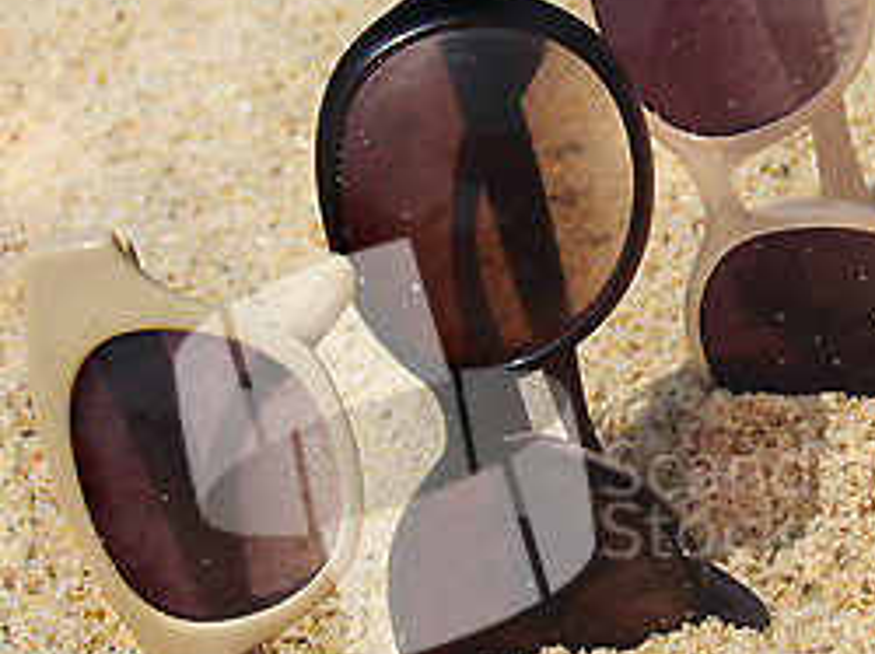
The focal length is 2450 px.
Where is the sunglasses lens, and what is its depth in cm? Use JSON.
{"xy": [484, 194], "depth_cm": 43.1}
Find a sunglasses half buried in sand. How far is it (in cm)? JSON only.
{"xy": [215, 585], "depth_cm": 39.8}
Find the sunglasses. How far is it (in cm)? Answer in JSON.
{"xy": [498, 313], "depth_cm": 44.1}
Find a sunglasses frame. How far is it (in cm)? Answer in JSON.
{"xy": [173, 645], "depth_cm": 40.0}
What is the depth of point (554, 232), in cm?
43.8
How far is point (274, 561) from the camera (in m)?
0.397
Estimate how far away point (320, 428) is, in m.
0.387
